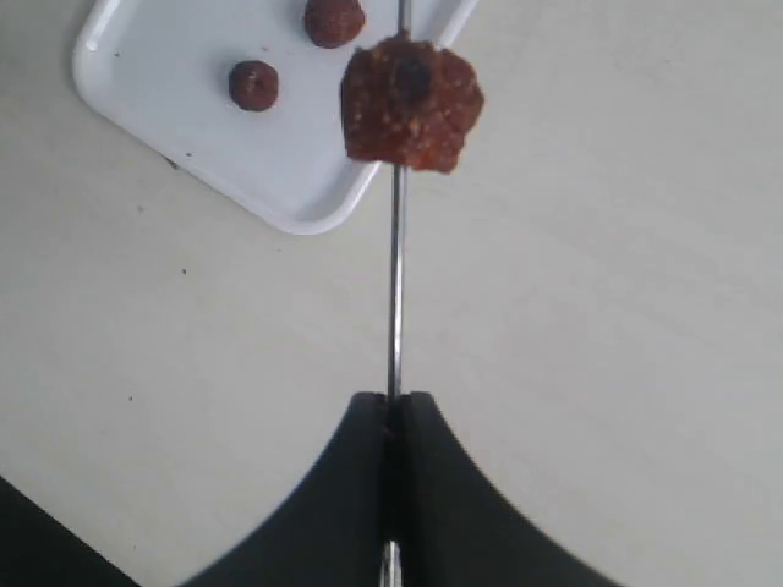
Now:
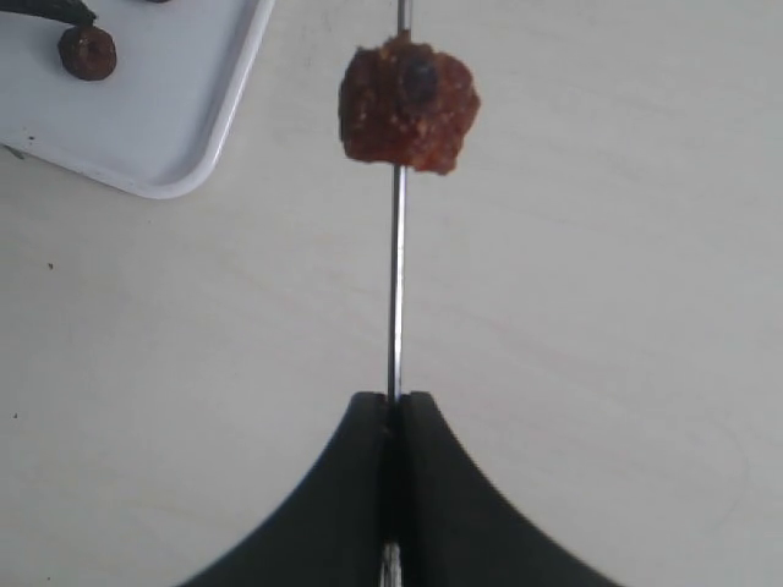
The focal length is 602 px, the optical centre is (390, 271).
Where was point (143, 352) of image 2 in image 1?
[256, 372]
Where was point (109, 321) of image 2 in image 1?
[230, 336]
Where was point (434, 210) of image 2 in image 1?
[557, 299]
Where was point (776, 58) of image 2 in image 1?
out of view
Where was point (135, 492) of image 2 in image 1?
[227, 496]
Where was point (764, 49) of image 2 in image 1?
out of view
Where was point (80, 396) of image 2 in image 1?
[193, 398]
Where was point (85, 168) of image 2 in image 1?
[232, 191]
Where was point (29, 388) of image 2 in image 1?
[151, 380]
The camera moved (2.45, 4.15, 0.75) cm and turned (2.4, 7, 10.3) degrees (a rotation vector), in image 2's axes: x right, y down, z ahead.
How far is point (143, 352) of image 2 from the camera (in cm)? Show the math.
Same point in image 1: (256, 372)
Lens distortion: small
Corrected for the turn = (256, 372) rotated by (-2.4, -7, -10.3) degrees = (199, 432)
Disparity in y = 432 − 352 = 80 px
Pixels from centre = 432 − 271 = 161 px
Depth = (focal length × move down − pixels from centre × move ahead) ÷ disparity = (602 × 4.15 − 161 × 0.75) ÷ 80 = (2498.3 − 120.75) ÷ 80 = 2377.55 ÷ 80 = 29.7 cm
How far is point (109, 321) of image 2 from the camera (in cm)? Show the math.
Same point in image 1: (230, 336)
Lens distortion: small
Corrected for the turn = (230, 336) rotated by (-2.4, -7, -10.3) degrees = (165, 400)
Disparity in y = 400 − 321 = 79 px
Pixels from centre = 400 − 271 = 129 px
Depth = (focal length × move down − pixels from centre × move ahead) ÷ disparity = (602 × 4.15 − 129 × 0.75) ÷ 79 = (2498.3 − 96.75) ÷ 79 = 2401.55 ÷ 79 = 30.4 cm
